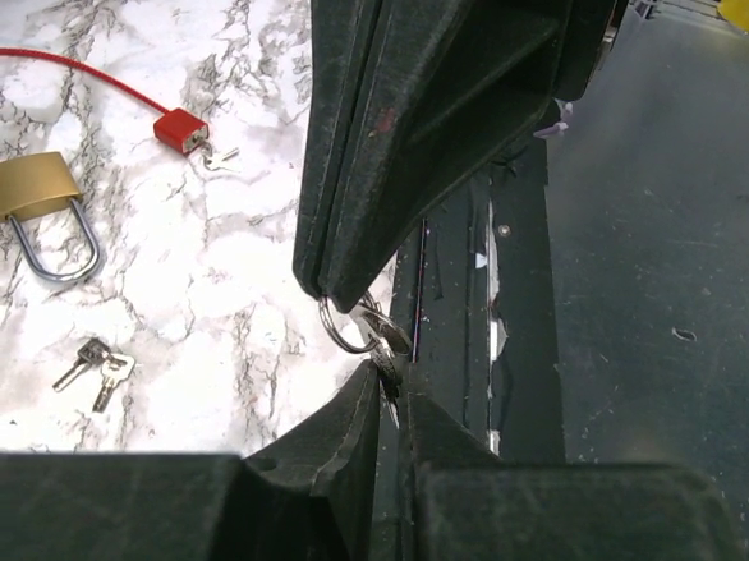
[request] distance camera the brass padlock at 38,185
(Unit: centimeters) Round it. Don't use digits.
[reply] thirty-seven centimetres
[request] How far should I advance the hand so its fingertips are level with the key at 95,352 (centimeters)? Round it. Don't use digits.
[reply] twelve centimetres
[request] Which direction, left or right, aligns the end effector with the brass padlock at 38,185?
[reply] left
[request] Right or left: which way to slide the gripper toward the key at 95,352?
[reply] left
